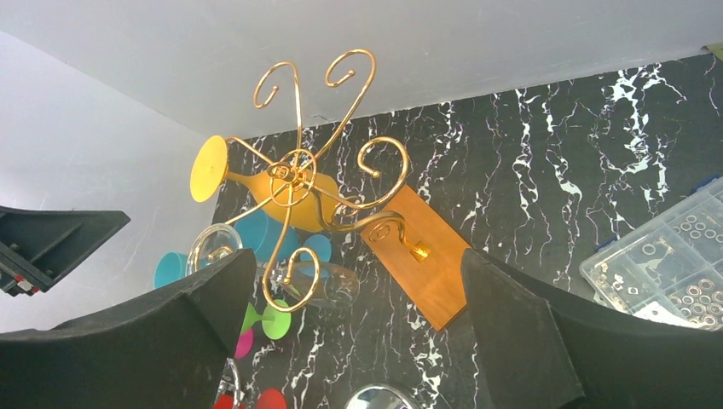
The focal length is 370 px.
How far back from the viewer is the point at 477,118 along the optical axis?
0.62 m

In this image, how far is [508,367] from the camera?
0.336ft

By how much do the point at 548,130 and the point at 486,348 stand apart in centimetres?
51.6

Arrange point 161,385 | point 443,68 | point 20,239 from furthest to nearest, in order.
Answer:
1. point 443,68
2. point 20,239
3. point 161,385

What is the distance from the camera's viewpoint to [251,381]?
0.70 meters

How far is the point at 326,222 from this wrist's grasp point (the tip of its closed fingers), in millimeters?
257

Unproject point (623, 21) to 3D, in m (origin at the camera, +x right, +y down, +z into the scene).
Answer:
(0.326, -0.233, 0.456)

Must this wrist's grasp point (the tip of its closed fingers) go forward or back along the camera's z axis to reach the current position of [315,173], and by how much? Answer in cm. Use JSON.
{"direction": "forward", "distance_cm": 16.9}

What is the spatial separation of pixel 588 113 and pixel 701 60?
136mm

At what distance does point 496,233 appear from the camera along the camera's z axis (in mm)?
543

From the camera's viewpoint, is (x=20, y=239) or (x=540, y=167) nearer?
(x=20, y=239)

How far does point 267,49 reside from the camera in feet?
2.01

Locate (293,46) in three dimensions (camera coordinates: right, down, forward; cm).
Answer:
(-11.0, -26.0, 59.2)

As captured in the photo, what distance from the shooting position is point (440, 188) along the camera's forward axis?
2.016ft

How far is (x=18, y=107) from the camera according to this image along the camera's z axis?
0.67 m

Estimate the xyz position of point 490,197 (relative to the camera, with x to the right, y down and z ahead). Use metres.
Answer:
(0.196, -0.017, 0.565)

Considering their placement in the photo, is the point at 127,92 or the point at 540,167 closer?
the point at 540,167

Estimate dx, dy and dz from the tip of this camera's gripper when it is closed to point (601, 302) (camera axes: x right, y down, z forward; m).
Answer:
(0.293, 0.096, 0.296)

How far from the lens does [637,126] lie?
1.597ft

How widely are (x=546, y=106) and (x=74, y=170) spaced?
88.3cm

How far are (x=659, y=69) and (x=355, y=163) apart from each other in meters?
0.49

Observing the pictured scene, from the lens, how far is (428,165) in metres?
0.64

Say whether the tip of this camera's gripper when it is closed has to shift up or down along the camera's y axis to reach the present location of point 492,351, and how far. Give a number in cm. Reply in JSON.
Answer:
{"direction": "down", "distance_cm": 2.5}

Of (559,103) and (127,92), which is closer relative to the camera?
(559,103)

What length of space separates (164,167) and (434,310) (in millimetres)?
726

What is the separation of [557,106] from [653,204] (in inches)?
7.52

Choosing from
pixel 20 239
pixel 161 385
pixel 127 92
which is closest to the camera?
pixel 161 385
